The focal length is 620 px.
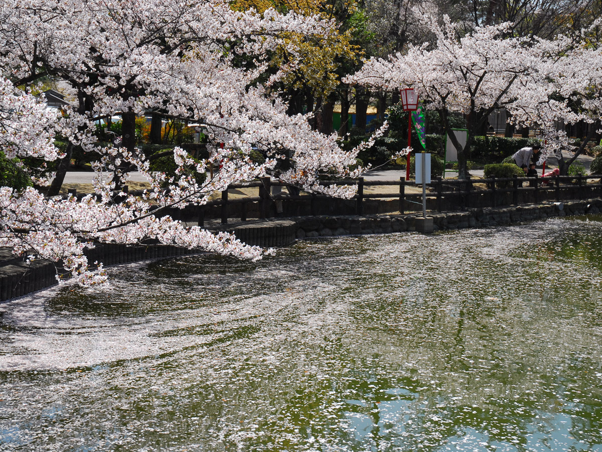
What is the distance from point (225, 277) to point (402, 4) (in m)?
26.7

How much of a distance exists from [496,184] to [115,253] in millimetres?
13925

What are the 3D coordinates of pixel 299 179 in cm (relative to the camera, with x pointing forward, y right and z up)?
(1220, -3, 91)

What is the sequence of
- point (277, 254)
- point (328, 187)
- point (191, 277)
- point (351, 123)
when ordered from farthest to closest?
point (351, 123)
point (328, 187)
point (277, 254)
point (191, 277)

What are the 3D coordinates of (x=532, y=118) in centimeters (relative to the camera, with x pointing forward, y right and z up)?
(2106, 780, 361)

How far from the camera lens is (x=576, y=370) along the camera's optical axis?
595cm

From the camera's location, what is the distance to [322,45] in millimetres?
18062

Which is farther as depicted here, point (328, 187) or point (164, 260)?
point (328, 187)

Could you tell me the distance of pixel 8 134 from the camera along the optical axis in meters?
6.50

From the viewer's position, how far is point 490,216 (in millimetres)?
16922

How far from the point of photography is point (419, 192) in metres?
17.6

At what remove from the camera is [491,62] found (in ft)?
57.9

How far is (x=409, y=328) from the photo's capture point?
7.24m

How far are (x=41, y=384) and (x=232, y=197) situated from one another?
34.0ft

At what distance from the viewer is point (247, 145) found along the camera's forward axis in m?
9.14

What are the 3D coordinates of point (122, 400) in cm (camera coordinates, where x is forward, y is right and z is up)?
(511, -146, -143)

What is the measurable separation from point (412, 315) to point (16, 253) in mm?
5053

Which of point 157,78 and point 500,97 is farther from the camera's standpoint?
point 500,97

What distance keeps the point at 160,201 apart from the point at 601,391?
510 centimetres

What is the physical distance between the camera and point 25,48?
960 centimetres

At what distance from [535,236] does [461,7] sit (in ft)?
76.8

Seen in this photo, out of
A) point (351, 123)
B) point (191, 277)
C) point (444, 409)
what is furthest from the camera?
point (351, 123)

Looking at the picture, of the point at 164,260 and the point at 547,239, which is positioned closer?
the point at 164,260
